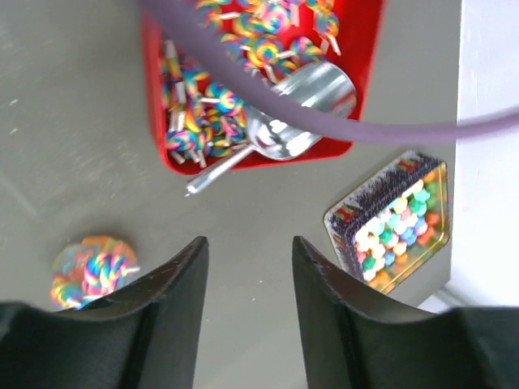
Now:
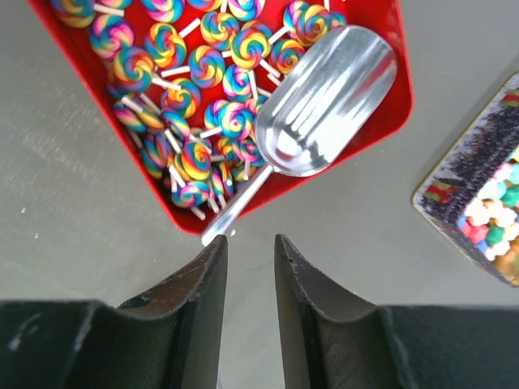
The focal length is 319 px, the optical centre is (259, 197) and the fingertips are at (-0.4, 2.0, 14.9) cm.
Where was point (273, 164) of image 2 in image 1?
[255, 145]
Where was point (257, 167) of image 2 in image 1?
[234, 142]
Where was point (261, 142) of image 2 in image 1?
[248, 127]
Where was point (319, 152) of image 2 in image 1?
[287, 148]
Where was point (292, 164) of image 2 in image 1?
[266, 150]
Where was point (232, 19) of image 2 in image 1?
[260, 26]
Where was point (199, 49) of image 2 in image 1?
[228, 34]
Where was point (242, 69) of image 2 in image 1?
[252, 65]
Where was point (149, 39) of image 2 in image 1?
[194, 7]
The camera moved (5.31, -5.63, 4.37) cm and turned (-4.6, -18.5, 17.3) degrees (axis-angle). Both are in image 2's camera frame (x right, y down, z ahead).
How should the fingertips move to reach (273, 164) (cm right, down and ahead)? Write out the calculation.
In image 1: (255, 145)
Lens distortion: small
Without the rotation = (255, 145) rotated by (4.6, 18.5, -17.3) degrees = (340, 103)
Parallax in x = 340 − 273 = 67 px
Pixels from centre = 340 − 259 = 81 px
Depth = (focal length × move right − pixels from centre × move ahead) / parallax = (319 × 5.31 − 81 × 4.37) / 67 = (1693.89 − 353.97) / 67 = 1339.92 / 67 = 20.0 cm
Right of the camera = (x − centre x) × depth / focal length = (273 − 259) × 20.0 / 319 = 0.9 cm
Down from the camera = (y − centre y) × depth / focal length = (164 − 197) × 20.0 / 319 = -2.1 cm
From the fingertips = (right, down, depth) − fingertips = (0.9, -2.1, 20.0) − (-0.4, 2.0, 14.9) = (1.3, -4.1, 5.1) cm
Would closing now pinch that exact spot? no
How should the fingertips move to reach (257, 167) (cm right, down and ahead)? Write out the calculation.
In image 1: (234, 142)
Lens distortion: small
Without the rotation = (234, 142) rotated by (4.6, 18.5, -17.3) degrees = (317, 109)
Parallax in x = 317 − 257 = 60 px
Pixels from centre = 317 − 259 = 58 px
Depth = (focal length × move right − pixels from centre × move ahead) / parallax = (319 × 5.31 − 58 × 4.37) / 60 = (1693.89 − 253.46) / 60 = 1440.43 / 60 = 24.0 cm
Right of the camera = (x − centre x) × depth / focal length = (257 − 259) × 24.0 / 319 = -0.2 cm
Down from the camera = (y − centre y) × depth / focal length = (167 − 197) × 24.0 / 319 = -2.3 cm
From the fingertips = (right, down, depth) − fingertips = (-0.2, -2.3, 24.0) − (-0.4, 2.0, 14.9) = (0.2, -4.3, 9.1) cm
Would closing now pinch that exact spot? no
